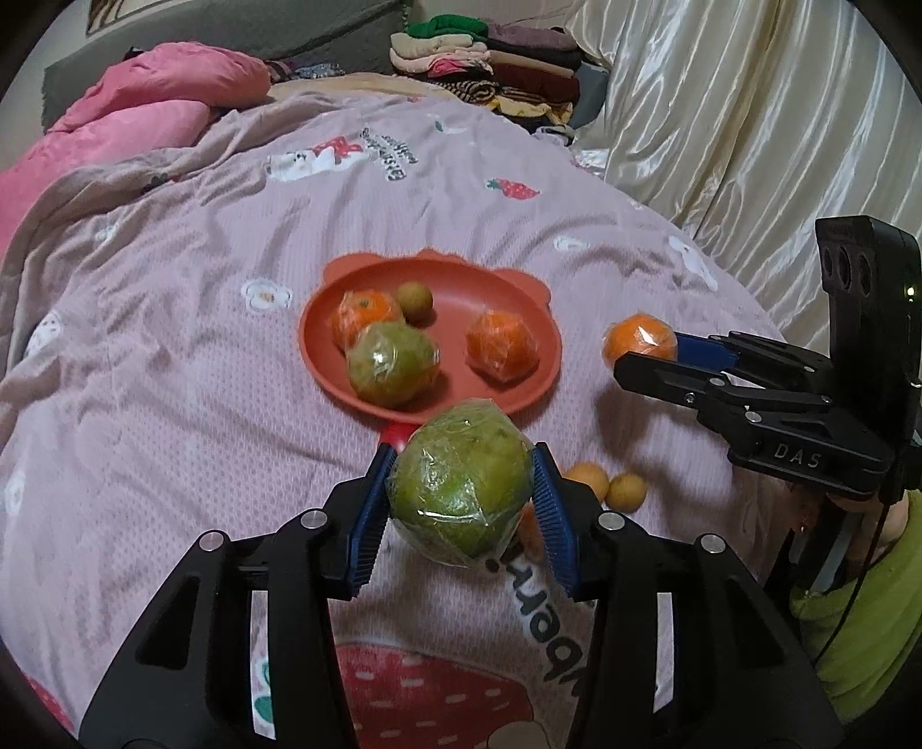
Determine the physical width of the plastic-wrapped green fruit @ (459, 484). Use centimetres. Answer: 4.0
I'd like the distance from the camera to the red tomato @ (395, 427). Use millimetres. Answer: 164
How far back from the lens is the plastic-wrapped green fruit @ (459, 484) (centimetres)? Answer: 9.1
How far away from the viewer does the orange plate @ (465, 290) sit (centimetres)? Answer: 24.8
